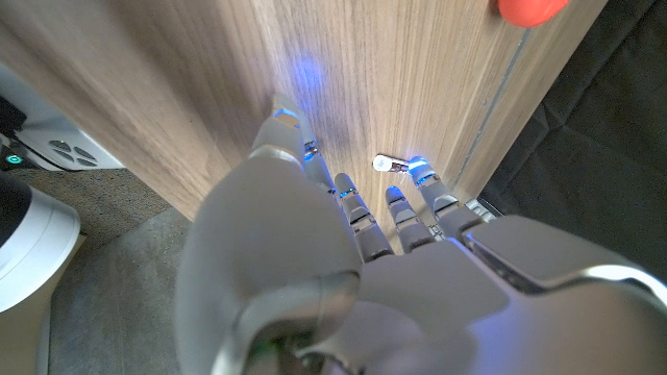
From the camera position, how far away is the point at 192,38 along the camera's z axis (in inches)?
4.81

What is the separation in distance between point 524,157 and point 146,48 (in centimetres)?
87.6

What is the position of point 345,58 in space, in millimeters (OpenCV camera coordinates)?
(9, -102, 183)

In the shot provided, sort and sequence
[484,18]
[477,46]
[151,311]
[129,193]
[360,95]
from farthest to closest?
[129,193] > [151,311] > [477,46] > [484,18] > [360,95]

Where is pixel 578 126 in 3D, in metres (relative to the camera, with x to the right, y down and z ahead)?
(0.577, -0.158, 0.546)

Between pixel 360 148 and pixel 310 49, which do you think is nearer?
pixel 310 49

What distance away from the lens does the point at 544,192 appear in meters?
0.688

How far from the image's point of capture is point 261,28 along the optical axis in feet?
0.450

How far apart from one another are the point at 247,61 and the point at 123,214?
1.352 meters

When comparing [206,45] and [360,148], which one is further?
[360,148]

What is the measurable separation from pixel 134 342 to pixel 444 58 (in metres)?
1.254

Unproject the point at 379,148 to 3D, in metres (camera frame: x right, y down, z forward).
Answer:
(0.057, -0.059, 0.291)

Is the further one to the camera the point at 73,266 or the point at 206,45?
the point at 73,266

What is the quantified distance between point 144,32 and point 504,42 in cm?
38.9

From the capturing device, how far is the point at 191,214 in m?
0.190

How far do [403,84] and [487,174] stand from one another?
65.0cm

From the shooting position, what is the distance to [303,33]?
0.501 feet

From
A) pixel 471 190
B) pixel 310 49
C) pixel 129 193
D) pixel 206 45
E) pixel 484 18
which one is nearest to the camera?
pixel 206 45

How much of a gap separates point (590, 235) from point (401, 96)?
30.23 inches

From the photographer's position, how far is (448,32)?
232 millimetres

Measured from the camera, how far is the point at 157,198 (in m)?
1.147

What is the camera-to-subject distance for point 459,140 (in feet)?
1.384

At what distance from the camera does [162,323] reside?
0.902 m
